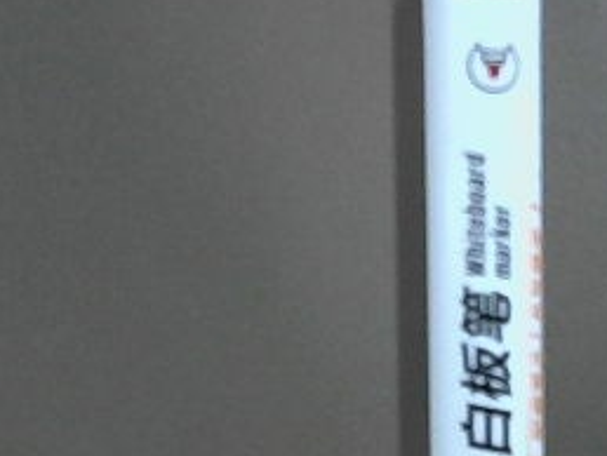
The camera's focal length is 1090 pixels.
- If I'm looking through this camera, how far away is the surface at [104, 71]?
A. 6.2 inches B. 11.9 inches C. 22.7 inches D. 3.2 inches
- A. 6.2 inches
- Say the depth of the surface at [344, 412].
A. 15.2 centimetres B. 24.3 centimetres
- A. 15.2 centimetres
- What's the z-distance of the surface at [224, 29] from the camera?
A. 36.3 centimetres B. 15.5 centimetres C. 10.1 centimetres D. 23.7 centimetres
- B. 15.5 centimetres
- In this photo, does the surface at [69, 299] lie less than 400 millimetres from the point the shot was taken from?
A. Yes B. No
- A. Yes
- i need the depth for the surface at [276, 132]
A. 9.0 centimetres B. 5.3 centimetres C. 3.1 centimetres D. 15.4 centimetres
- D. 15.4 centimetres
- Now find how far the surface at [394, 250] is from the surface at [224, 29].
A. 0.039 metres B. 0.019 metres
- A. 0.039 metres
